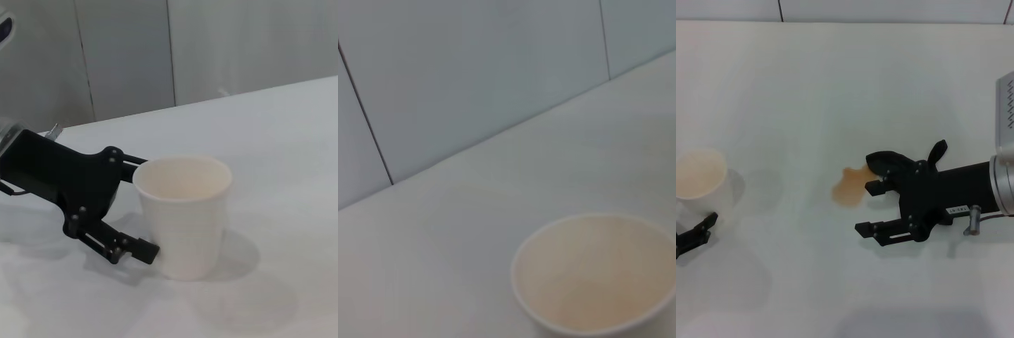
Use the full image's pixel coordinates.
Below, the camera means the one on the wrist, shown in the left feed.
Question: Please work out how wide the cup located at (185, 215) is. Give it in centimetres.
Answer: The cup located at (185, 215) is roughly 6.1 centimeters across.

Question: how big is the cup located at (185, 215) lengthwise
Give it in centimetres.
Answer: Along its longest axis, the cup located at (185, 215) measures 10.0 centimeters.

